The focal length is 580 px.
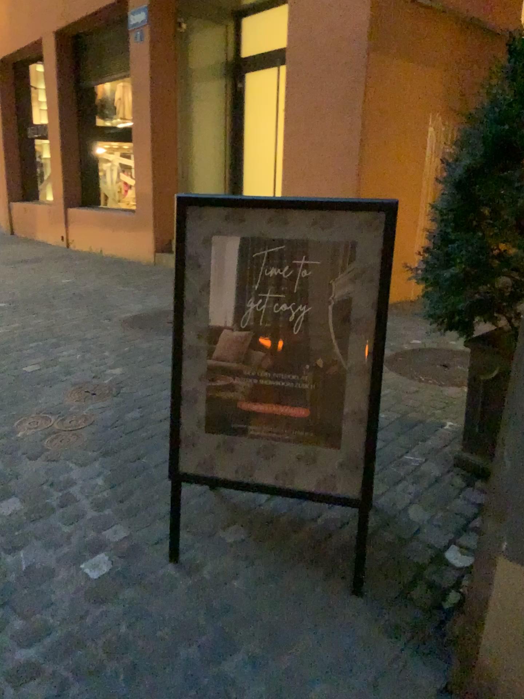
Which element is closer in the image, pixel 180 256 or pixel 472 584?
pixel 472 584

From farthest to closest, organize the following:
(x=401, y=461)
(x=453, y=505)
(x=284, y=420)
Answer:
1. (x=401, y=461)
2. (x=453, y=505)
3. (x=284, y=420)

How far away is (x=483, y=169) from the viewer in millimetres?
2055

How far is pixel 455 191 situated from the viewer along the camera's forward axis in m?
2.15

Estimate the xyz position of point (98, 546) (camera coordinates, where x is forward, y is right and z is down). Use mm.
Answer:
(1911, -539, 676)

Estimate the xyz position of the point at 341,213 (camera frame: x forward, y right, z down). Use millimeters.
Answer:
(1590, 221, -355)

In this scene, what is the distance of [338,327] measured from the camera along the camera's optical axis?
1.65 metres

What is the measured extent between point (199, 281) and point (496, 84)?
1316 mm

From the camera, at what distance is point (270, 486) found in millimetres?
1754

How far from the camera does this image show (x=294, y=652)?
151cm

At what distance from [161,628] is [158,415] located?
133cm

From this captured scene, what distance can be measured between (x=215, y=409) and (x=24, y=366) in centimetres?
220

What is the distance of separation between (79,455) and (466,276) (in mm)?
1731

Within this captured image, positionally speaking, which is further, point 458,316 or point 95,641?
point 458,316

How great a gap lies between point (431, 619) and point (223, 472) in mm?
723

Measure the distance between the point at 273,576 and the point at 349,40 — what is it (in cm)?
418

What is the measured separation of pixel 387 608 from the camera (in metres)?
1.66

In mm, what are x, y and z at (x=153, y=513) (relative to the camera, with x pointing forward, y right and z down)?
(2086, -391, 620)

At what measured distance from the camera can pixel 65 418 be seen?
9.29 feet

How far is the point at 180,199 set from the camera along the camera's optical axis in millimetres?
1771

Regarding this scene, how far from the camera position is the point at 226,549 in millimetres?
1902

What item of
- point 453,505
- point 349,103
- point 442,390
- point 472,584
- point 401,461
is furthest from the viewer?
point 349,103

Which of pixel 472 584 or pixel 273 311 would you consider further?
pixel 273 311
